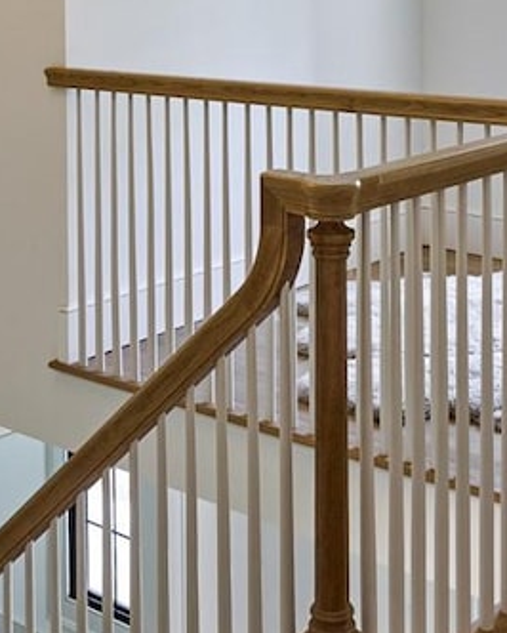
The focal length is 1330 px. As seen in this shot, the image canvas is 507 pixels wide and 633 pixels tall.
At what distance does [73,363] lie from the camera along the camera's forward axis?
4.45 m

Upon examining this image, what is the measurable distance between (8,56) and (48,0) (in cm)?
30

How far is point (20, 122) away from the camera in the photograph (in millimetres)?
4465

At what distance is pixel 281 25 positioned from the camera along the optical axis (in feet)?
16.0

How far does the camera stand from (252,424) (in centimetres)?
225

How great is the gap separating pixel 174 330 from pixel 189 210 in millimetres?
784

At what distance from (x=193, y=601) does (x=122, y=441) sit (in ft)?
0.98

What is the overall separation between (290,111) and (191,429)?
1.48 metres

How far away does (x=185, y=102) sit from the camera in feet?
12.6

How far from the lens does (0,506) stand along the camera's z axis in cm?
706

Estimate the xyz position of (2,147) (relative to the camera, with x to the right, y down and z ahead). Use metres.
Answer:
(-0.86, -0.58, 4.55)

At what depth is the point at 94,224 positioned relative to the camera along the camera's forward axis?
4392 millimetres

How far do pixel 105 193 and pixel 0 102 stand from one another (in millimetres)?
484

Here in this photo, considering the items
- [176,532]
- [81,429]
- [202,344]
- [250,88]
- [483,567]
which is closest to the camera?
[202,344]

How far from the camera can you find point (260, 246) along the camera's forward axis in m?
2.17

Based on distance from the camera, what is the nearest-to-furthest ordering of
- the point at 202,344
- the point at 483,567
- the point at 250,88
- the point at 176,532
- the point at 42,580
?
the point at 202,344
the point at 483,567
the point at 250,88
the point at 176,532
the point at 42,580

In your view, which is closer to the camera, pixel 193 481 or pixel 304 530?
pixel 193 481

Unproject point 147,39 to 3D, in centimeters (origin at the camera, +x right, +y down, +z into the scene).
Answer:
(-36, -93, 443)

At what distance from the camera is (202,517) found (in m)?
5.15

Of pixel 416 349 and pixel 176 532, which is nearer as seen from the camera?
pixel 416 349

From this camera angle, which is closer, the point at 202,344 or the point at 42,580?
the point at 202,344

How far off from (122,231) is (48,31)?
70cm

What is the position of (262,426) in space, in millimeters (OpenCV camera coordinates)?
(24, 286, 3589)
